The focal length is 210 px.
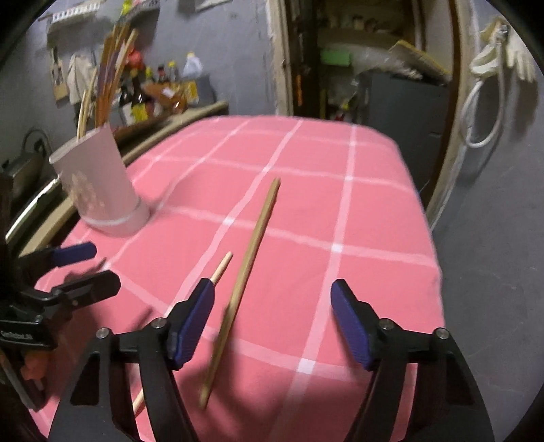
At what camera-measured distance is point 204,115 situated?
65.0 centimetres

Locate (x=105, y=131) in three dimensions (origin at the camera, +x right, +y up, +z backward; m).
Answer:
(-0.166, 0.097, -0.145)

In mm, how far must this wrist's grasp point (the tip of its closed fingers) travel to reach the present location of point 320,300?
40

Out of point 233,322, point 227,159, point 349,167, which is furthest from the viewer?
point 227,159

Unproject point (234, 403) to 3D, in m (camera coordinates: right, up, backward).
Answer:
(-0.021, -0.105, -0.091)

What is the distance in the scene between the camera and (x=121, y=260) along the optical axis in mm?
182

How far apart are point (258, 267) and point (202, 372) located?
92mm

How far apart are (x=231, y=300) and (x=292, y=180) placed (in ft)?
0.521

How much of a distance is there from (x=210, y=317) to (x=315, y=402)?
0.304 ft

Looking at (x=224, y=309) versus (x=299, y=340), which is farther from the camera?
(x=224, y=309)

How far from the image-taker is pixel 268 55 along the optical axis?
56.2 centimetres

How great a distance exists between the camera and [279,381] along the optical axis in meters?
0.100

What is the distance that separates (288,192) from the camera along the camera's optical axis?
0.229m

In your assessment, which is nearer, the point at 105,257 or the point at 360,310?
the point at 360,310

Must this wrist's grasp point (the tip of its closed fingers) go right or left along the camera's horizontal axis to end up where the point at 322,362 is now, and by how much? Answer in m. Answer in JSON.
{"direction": "right", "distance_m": 0.031}

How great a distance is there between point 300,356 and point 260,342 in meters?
0.027

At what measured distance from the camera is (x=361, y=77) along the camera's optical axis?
919 millimetres

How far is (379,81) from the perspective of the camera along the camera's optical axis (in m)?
0.724

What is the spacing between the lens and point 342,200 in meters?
0.211

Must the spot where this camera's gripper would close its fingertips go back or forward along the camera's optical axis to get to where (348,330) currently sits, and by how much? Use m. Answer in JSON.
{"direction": "back", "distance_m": 0.045}

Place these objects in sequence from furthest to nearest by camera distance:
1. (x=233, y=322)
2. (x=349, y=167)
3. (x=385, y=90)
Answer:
(x=385, y=90), (x=349, y=167), (x=233, y=322)

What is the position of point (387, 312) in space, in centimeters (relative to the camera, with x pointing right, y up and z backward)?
(8.4, -6.1, -12.4)

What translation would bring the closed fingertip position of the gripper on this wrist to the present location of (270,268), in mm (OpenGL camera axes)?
(-1, 4, -35)

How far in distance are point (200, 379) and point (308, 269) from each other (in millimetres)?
116

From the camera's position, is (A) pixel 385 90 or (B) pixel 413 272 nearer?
(B) pixel 413 272

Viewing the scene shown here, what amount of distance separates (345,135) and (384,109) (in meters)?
0.786

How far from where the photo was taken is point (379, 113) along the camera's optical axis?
0.837 meters
